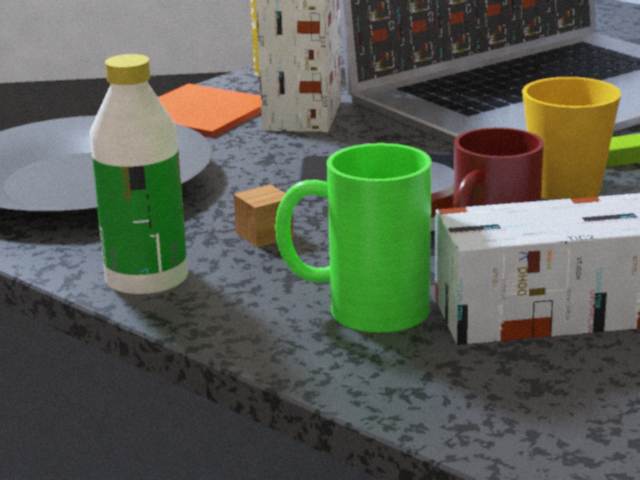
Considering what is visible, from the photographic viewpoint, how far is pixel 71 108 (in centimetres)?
379.1

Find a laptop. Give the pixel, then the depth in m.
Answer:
(476, 59), 1.421 m

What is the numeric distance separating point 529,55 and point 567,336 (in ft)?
2.012

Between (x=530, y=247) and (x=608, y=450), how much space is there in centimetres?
15.3

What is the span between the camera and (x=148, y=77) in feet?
3.023

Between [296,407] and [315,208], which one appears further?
[315,208]

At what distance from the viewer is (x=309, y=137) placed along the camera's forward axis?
125.4 cm

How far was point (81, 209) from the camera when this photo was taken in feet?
3.480

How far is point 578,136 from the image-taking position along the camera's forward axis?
1.060 meters

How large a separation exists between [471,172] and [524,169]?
40 mm

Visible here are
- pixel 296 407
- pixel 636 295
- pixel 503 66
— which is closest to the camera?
pixel 296 407

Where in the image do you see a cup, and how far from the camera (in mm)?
(572, 132), 1059 mm

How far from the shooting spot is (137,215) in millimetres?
935

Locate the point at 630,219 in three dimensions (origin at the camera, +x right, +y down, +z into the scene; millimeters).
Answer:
(207, -14, 885)

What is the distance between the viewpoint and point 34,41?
3992 millimetres

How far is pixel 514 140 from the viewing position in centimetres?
101.4

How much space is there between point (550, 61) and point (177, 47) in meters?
2.735

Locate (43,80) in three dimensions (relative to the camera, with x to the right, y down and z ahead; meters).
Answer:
(-0.842, -0.486, 4.043)

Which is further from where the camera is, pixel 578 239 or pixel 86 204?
pixel 86 204
